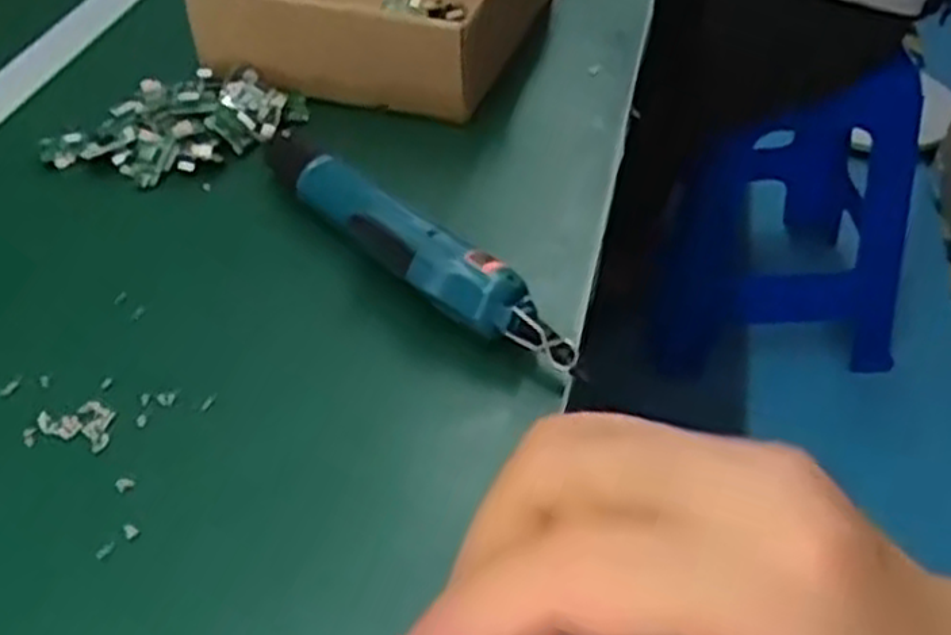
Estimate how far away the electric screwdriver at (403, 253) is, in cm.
50.1
